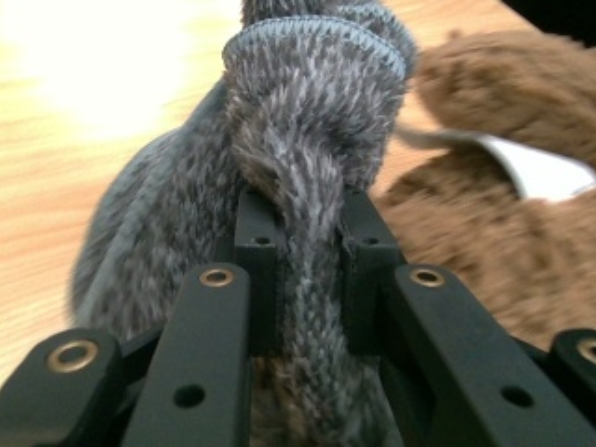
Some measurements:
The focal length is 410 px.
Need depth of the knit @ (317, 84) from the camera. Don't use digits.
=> Ten centimetres.
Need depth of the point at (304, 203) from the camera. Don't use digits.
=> Nine centimetres.
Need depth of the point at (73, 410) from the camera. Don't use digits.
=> Five centimetres.
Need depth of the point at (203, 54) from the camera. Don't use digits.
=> Thirty centimetres.
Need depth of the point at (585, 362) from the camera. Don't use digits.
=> Six centimetres.
